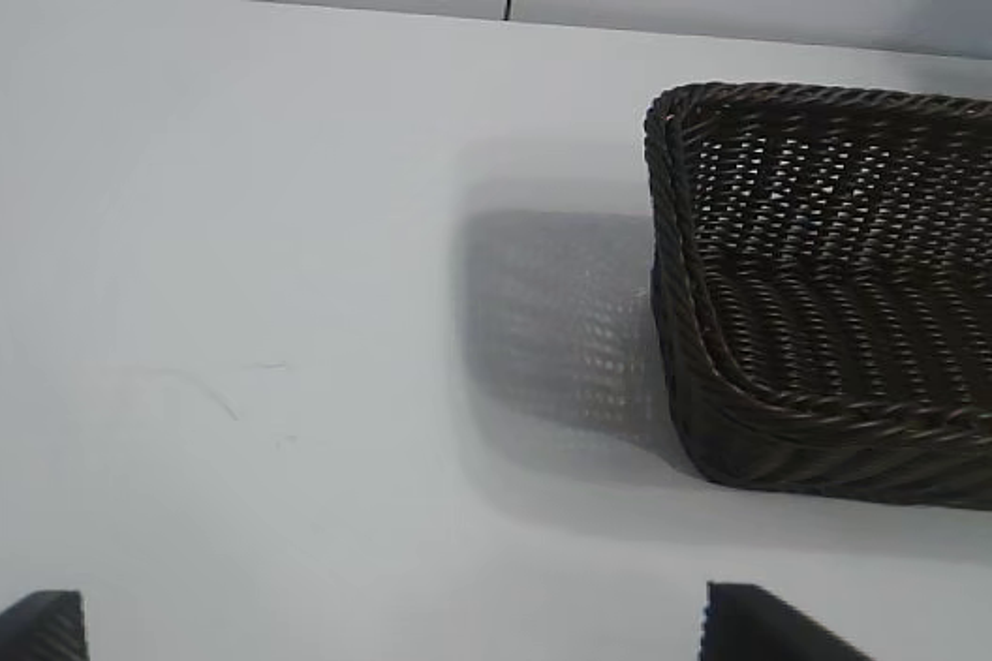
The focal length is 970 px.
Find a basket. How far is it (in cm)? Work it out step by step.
Location: (823, 215)
Edges: (819, 87), (819, 492)
Span in pixels = 492 - 87 = 405 px
Actual span ≈ 19.0 cm
Depth = focal length · actual span / span in pixels = 970 · 19.0 / 405 = 45.5 cm
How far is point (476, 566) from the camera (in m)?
0.399
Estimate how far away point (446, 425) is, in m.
0.445
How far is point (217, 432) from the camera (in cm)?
43.2
